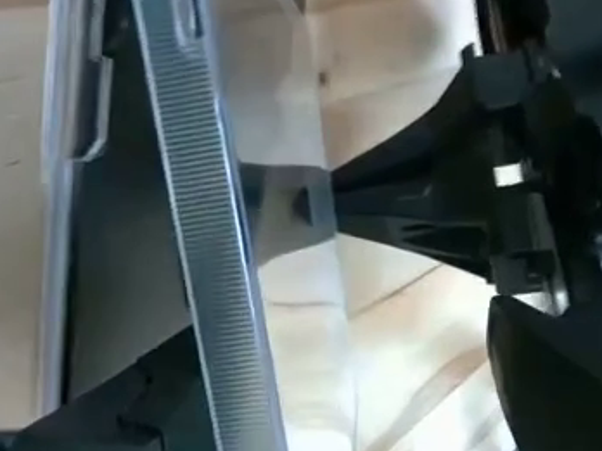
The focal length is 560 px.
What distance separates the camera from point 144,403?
0.065 metres

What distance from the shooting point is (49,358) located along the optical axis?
0.159 meters

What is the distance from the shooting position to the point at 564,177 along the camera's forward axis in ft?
0.518

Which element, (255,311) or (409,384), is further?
(409,384)

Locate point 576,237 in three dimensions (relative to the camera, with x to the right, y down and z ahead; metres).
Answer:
(0.079, 0.003, 0.155)

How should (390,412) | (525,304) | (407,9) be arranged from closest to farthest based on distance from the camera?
(525,304) < (407,9) < (390,412)

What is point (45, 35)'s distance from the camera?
14.3cm

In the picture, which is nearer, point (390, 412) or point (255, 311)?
point (255, 311)

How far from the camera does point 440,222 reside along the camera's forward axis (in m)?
0.174

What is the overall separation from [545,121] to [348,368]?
0.448 feet

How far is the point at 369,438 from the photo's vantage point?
10.57 inches

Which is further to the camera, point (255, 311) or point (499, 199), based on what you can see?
point (499, 199)

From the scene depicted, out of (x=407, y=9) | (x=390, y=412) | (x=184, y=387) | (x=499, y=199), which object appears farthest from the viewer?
(x=390, y=412)

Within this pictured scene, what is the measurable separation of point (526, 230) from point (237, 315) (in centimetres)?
11.1

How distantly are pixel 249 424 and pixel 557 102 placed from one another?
0.134 m

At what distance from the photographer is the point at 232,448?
0.237ft

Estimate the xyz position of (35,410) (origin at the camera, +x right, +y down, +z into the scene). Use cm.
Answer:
(-7.4, 5.2, 15.9)

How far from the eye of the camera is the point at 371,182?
0.193 m

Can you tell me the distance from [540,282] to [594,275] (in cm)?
1.5

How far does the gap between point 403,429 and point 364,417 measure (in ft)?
0.129

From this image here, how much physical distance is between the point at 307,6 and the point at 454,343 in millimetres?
198

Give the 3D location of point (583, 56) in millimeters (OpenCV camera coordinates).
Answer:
(61, -36, 117)

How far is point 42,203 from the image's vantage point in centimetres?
15.0
